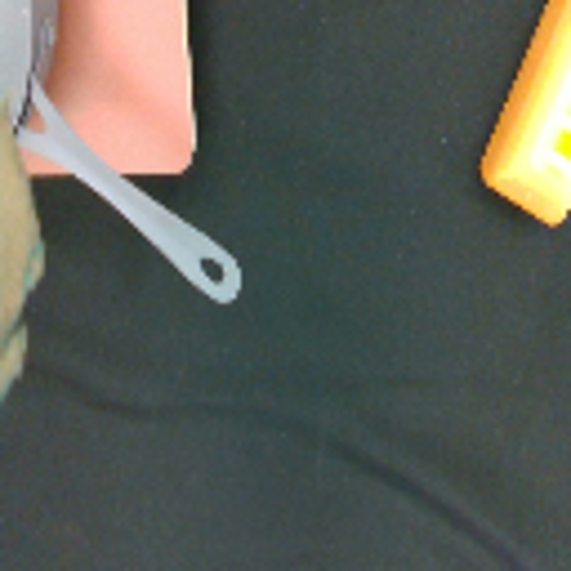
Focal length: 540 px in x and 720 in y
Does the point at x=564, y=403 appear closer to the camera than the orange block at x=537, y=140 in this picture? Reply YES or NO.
NO.
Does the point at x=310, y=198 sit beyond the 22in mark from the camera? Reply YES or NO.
NO.
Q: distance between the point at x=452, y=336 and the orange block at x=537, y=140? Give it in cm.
About 10.2cm.
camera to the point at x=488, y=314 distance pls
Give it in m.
About 0.340m.
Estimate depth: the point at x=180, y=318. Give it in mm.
About 336mm.
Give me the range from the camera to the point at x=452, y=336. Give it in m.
About 0.344m.
